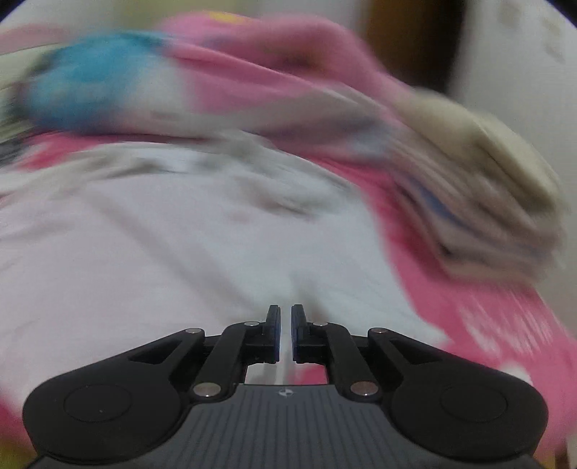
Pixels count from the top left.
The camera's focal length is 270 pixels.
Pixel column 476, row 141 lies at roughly 209mm from the camera.
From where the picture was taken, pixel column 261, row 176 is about 343mm away.
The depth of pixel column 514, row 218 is 216mm.
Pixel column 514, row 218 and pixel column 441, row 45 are 2278mm apart.
